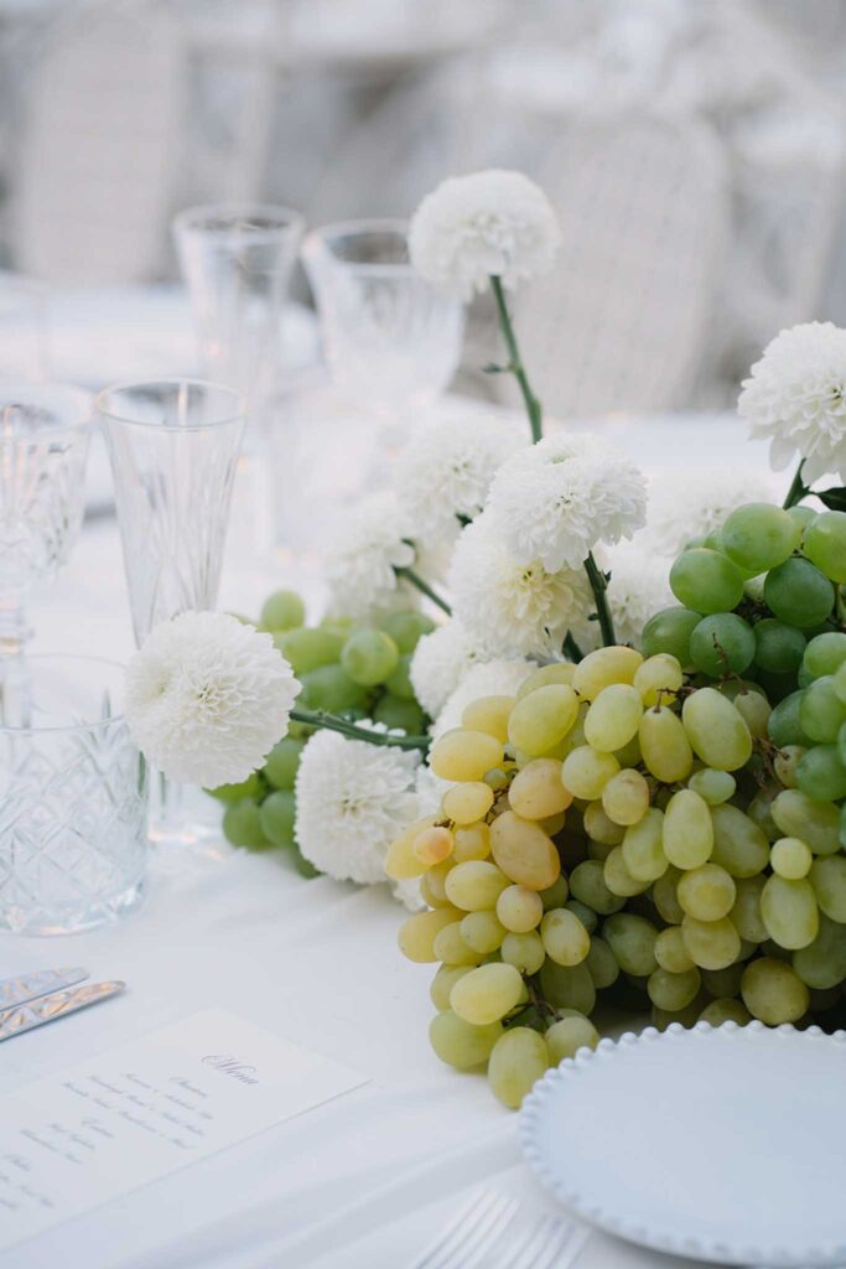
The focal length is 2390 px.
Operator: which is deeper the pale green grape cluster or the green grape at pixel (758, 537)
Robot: the pale green grape cluster
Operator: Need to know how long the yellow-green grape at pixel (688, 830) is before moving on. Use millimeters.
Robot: 24 mm
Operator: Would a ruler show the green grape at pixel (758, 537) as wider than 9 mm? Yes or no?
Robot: yes
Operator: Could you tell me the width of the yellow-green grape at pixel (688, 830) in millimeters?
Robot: 15 mm
